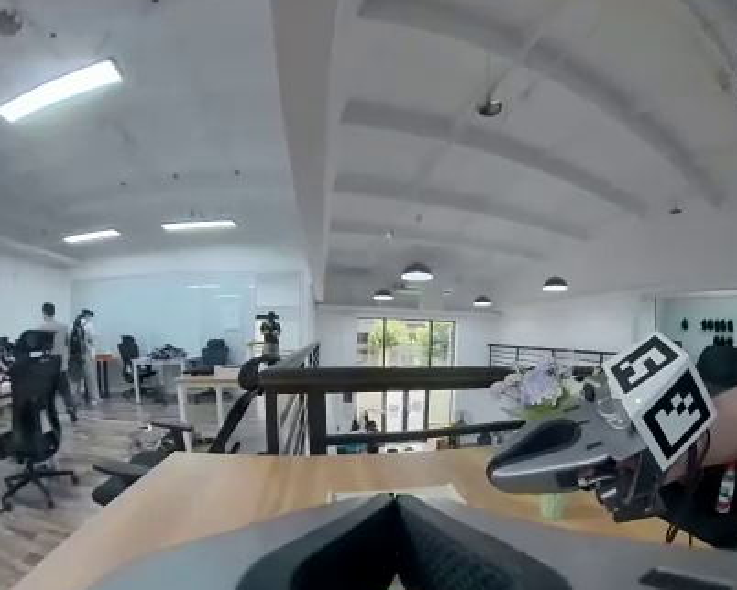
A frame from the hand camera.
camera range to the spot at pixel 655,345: 15.9 cm.
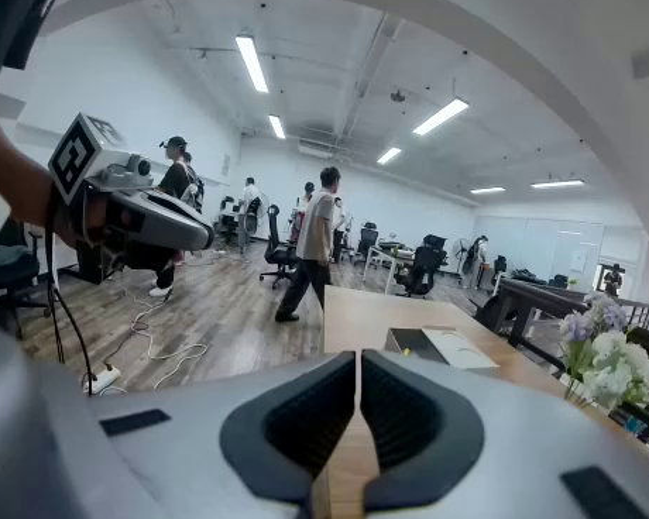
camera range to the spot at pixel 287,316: 222.7 cm.
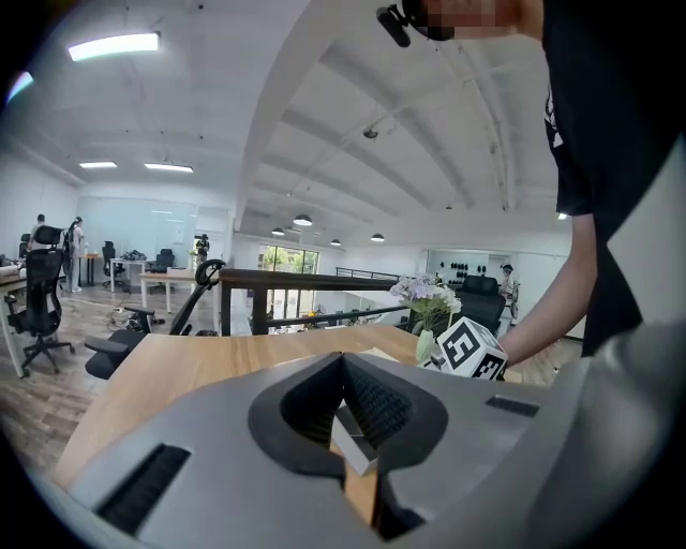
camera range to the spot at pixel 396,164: 362.7 cm.
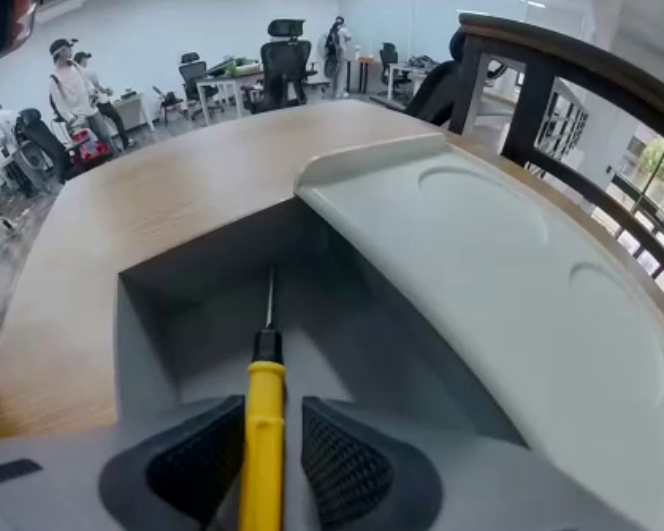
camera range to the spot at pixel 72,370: 10.2 cm.
